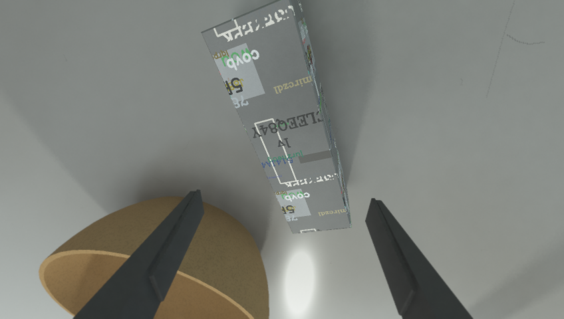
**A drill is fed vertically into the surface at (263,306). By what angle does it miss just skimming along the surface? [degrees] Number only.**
6

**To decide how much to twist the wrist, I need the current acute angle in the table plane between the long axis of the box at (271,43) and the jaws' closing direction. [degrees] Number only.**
69

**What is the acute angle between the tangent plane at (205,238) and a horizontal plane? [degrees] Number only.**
78

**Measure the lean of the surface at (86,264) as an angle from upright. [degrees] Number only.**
12

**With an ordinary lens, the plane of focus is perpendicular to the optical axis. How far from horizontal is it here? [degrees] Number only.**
35

